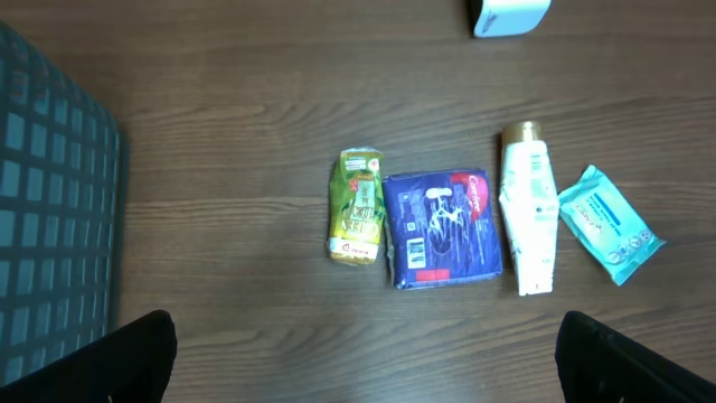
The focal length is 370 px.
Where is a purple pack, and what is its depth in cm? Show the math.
Position in the image: (443, 239)
Edges: (438, 172), (447, 285)
Span in the image = sqrt((447 - 438)**2 + (285 - 172)**2) = 113 px
True span ~ 12.7 cm
Depth = focal length * true span / span in the image = 370 * 12.7 / 113 = 41.6 cm
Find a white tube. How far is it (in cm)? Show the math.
Position in the image: (528, 189)
Edges: (512, 125), (548, 291)
Span in the image = sqrt((548 - 512)**2 + (291 - 125)**2) = 170 px
True span ~ 20.7 cm
Depth = focal length * true span / span in the image = 370 * 20.7 / 170 = 45.1 cm
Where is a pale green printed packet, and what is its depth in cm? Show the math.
Position in the image: (602, 219)
Edges: (572, 186), (641, 264)
Span in the image = sqrt((641 - 572)**2 + (264 - 186)**2) = 104 px
True span ~ 12.5 cm
Depth = focal length * true span / span in the image = 370 * 12.5 / 104 = 44.5 cm
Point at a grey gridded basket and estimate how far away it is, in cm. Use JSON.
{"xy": [63, 144], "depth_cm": 31.7}
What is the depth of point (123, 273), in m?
0.438
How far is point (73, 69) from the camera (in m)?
0.469
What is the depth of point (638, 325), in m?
0.462
